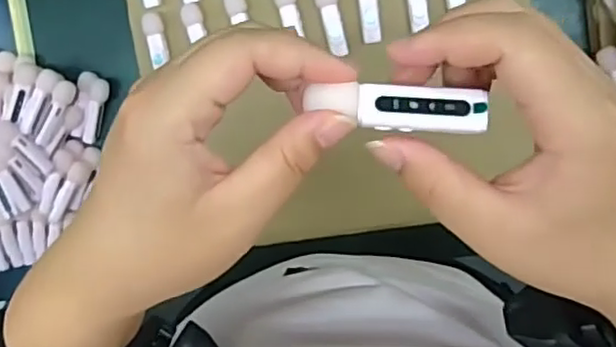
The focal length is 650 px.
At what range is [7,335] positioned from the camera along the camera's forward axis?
26.9 centimetres

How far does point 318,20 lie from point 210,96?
0.373m

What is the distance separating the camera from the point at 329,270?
1.368ft

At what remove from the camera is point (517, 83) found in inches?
8.49

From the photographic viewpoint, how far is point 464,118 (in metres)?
0.234

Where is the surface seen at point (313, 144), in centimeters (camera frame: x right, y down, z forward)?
(0.1, -1.1, 23.0)

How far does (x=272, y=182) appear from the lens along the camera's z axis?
0.753ft

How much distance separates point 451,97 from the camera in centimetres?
23.5

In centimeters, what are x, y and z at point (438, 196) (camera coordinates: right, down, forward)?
(4.6, 0.8, 23.9)

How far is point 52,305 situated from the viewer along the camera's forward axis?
0.254 m

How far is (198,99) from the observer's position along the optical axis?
213 millimetres

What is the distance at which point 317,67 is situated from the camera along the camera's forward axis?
22.8 cm

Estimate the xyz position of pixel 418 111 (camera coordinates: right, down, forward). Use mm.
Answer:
(38, -23, 235)
